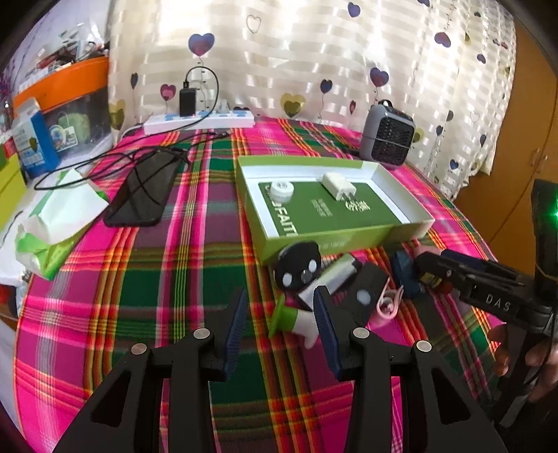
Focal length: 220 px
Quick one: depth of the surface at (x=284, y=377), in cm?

About 12.4 centimeters from the camera.

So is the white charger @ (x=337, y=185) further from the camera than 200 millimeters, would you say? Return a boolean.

true

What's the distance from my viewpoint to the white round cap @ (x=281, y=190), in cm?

Estimated at 24.1 centimeters.

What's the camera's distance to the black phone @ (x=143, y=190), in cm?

Roughly 22.3 centimeters.

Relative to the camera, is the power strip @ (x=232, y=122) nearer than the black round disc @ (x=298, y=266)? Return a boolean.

false

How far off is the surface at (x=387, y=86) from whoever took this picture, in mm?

Estimated at 476 millimeters.

